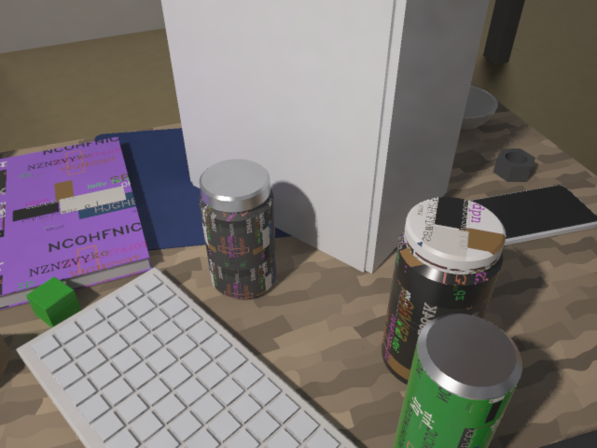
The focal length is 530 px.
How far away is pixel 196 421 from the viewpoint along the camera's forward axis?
369 millimetres

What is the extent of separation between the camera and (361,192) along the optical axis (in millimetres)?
447

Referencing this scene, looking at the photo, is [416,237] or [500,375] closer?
[500,375]

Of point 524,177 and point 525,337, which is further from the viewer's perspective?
point 524,177

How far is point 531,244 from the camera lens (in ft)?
1.743

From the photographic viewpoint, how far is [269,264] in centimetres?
46.0

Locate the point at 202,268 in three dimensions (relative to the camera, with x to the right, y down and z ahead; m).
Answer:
(-0.091, 0.042, 0.506)

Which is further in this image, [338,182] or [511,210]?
[511,210]

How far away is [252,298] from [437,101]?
0.775 feet

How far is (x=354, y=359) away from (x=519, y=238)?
0.221m

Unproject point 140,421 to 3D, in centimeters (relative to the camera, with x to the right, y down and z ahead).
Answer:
(-11.0, 13.7, 36.9)

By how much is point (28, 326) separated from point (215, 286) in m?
0.160

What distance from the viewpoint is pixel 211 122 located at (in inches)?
20.62

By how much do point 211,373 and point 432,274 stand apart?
0.182 metres

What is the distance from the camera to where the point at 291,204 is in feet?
1.685

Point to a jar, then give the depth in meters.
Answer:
(239,227), 0.416 meters

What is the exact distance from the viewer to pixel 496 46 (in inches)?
101.38

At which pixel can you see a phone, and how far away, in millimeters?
[539, 213], 555 millimeters

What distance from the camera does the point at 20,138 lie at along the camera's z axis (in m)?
2.099

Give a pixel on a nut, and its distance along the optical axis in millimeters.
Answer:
(514, 164), 601 millimeters
